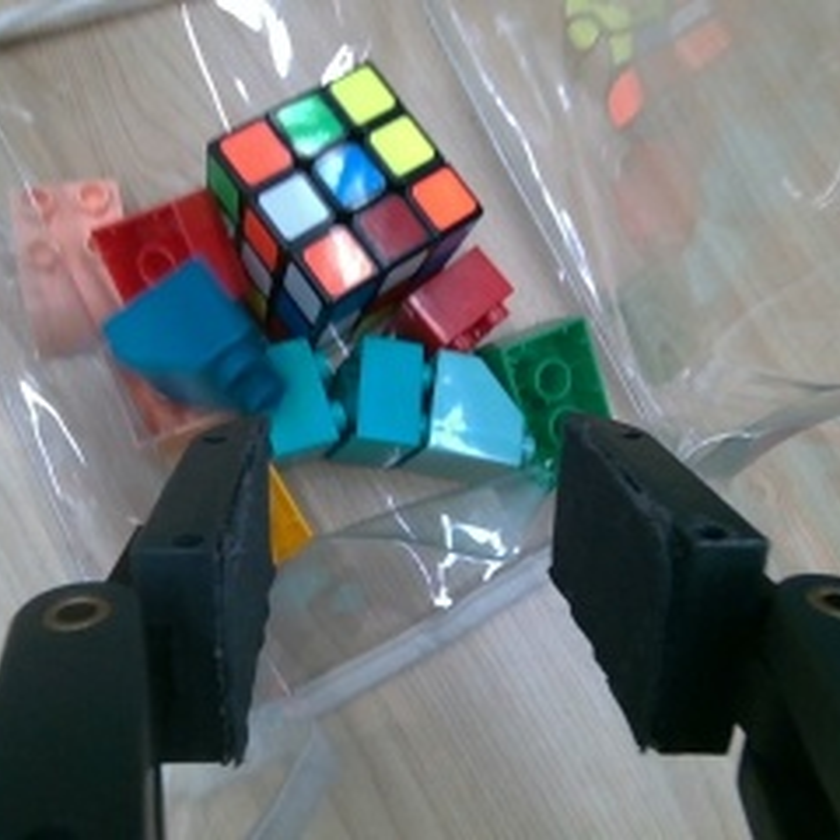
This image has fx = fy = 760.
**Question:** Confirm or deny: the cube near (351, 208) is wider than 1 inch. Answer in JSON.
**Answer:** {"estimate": true}

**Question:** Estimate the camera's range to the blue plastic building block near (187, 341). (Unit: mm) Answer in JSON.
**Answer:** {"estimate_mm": 194}

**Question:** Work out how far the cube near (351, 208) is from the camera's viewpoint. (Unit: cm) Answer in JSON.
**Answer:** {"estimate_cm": 20.2}

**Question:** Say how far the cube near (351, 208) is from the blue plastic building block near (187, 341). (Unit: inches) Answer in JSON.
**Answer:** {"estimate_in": 2.2}

